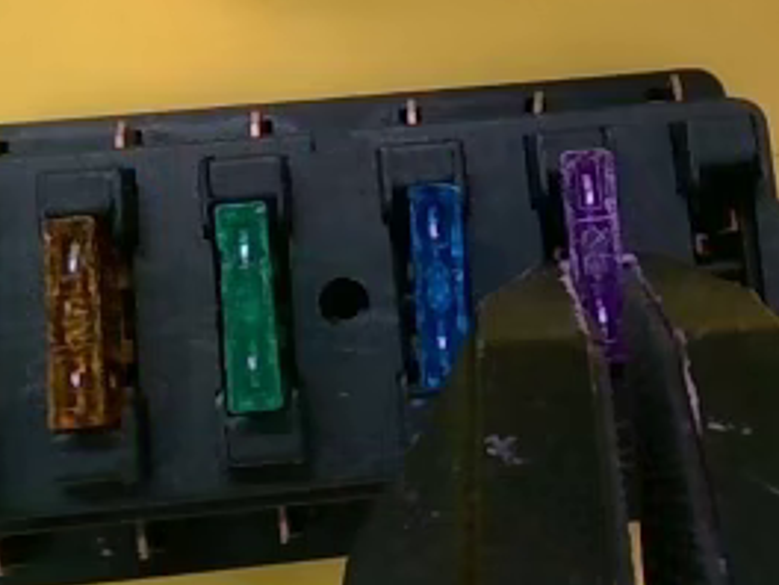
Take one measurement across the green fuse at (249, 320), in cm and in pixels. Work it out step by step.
Real size ≈ 2.1 cm
Opposite edges: (242, 202), (255, 411)
Apparent size = sqrt((255 - 242)^2 + (411 - 202)^2) = 209 px
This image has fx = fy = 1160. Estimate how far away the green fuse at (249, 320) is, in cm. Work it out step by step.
Distance from the camera = focal length * real size / apparent size = 1160 * 2.1 / 209 = 11.7 cm
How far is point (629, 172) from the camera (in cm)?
12.4
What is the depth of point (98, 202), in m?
0.118
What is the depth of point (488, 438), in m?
0.069
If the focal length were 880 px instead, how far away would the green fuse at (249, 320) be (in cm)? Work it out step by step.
Distance from the camera = focal length * real size / apparent size = 880 * 2.1 / 209 = 8.8 cm
